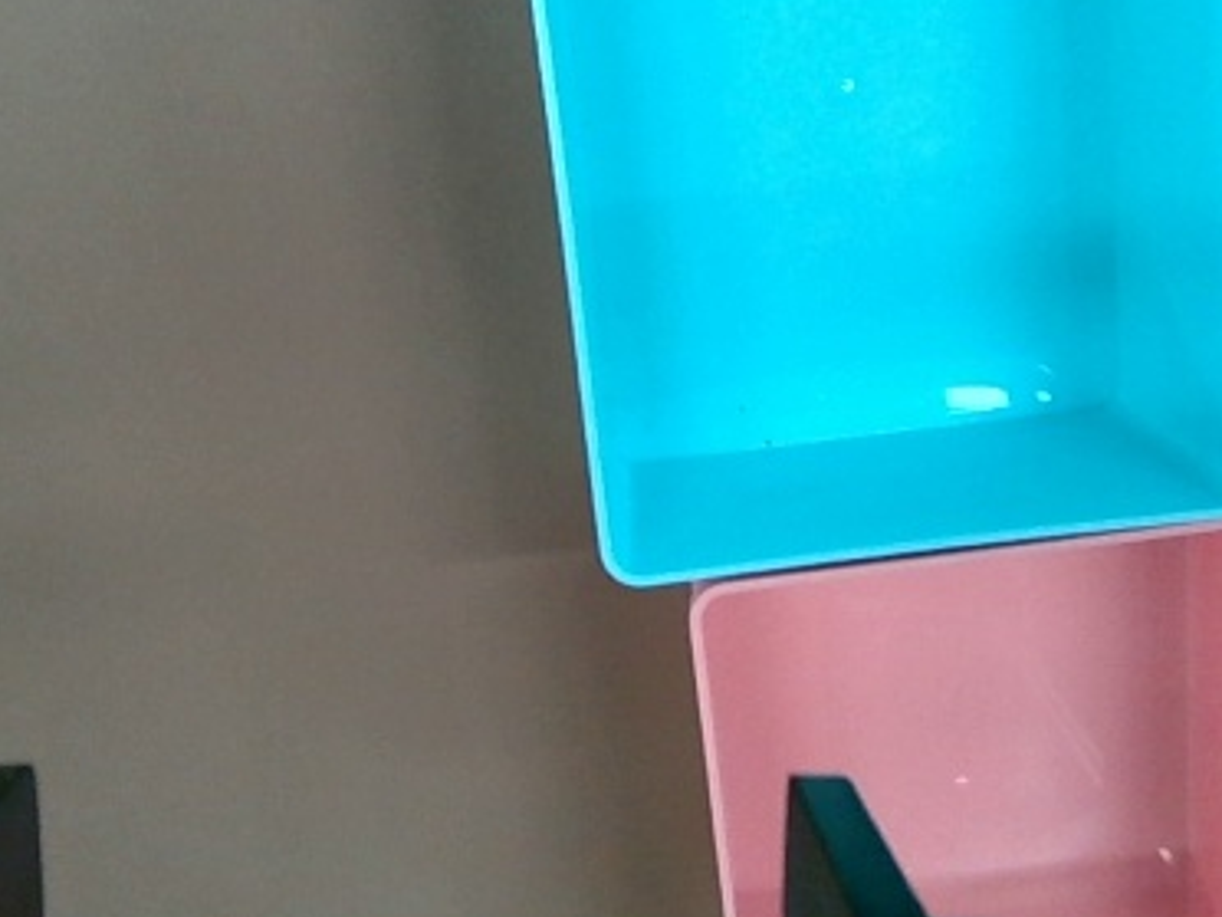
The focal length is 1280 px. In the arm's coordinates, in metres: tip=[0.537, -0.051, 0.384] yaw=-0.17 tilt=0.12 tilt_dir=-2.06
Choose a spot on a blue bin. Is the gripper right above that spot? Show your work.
Blue bin: at (1203, 37)
Spot straight below the gripper: (505, 276)
Offset right in the image ~ 0.251 m
Offset up in the image ~ 0.096 m
Image right, in the arm's axes = (cos(yaw), sin(yaw)) = (cos(-0.17), sin(-0.17)) = (0.986, -0.169)
Image up, in the arm's axes = (-sin(yaw), cos(yaw)) = (0.169, 0.986)
Move = offset right * image right + offset up * image up = 0.251 * (0.986, -0.169) + 0.096 * (0.169, 0.986) = (0.264, 0.052) m
Goal = tip + move = (0.537, -0.051) + (0.264, 0.052) = (0.801, 0.001) m
Distance to move = sqrt(0.264**2 + 0.052**2) = 0.269 m
Lined up (within 0.02 m)? 0.269 >= 0.02, so no
